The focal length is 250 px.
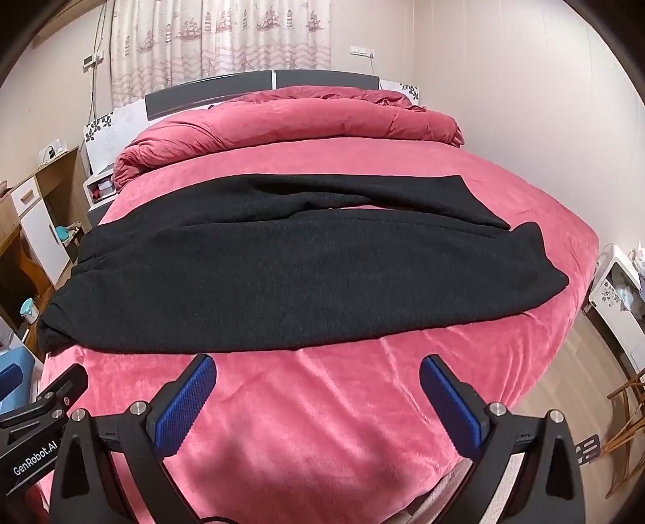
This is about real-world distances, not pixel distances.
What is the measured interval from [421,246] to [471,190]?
429 mm

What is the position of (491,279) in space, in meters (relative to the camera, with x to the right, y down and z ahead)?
(0.253, -0.003, 0.308)

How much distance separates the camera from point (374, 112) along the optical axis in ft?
3.075

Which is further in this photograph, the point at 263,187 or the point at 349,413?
the point at 263,187

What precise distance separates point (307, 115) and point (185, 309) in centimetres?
91.6

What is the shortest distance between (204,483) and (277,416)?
9.1 centimetres

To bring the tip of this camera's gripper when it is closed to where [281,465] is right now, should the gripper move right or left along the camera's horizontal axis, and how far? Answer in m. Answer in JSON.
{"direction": "left", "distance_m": 0.032}

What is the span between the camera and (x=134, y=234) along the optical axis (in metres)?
0.379

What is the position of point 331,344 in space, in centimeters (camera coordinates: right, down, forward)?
(1.2, 6.4, 24.9)

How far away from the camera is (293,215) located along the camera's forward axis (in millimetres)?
382

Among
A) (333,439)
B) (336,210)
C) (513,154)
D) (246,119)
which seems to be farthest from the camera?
(513,154)

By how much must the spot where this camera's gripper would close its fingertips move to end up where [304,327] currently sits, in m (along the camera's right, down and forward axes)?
(-0.016, 0.010, 0.121)

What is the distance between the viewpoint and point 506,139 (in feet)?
4.291

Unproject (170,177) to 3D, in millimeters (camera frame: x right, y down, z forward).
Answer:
(-469, -328, 638)

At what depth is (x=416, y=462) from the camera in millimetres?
157

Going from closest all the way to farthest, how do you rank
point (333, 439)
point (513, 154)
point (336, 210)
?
point (333, 439), point (336, 210), point (513, 154)

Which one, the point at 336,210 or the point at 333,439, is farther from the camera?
the point at 336,210

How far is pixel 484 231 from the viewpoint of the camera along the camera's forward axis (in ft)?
1.343

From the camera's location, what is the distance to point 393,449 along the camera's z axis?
0.168 meters

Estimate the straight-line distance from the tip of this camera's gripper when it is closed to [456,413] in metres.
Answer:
0.076

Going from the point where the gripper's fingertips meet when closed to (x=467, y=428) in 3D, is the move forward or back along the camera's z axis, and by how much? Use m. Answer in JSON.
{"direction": "back", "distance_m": 0.066}

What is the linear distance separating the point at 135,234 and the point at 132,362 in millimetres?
282

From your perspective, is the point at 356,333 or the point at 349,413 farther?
the point at 356,333

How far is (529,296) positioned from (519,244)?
16.1cm

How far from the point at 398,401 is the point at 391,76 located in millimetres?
2765

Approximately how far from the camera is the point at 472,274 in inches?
12.31

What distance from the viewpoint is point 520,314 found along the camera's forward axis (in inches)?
10.65
